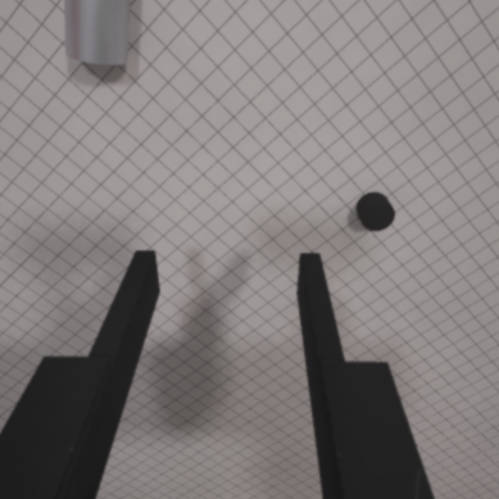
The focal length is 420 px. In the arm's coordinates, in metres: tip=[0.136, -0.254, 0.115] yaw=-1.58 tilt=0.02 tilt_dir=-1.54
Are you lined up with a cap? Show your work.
Cap: at (375, 212)
Spot straight below the gripper: (233, 194)
Gap right in the image ≈ 0.076 m
Gap up in the image ≈ -0.004 m
Image right, in the arm's axes = (cos(yaw), sin(yaw)) = (cos(-1.58), sin(-1.58)) = (-0.009, -1.000)
Image up, in the arm's axes = (-sin(yaw), cos(yaw)) = (1.000, -0.009)
Move = gap right · image right + gap up · image up = 0.076 · (-0.009, -1.000) + (-0.004) · (1.000, -0.009) = (-0.005, -0.076) m
Goal = tip + move = (0.136, -0.254) + (-0.005, -0.076) = (0.131, -0.330) m
Distance to move = √((-0.005)² + (-0.076)²) = 0.076 m
Lined up (within 0.02 m)? 0.076 ≥ 0.02, so no
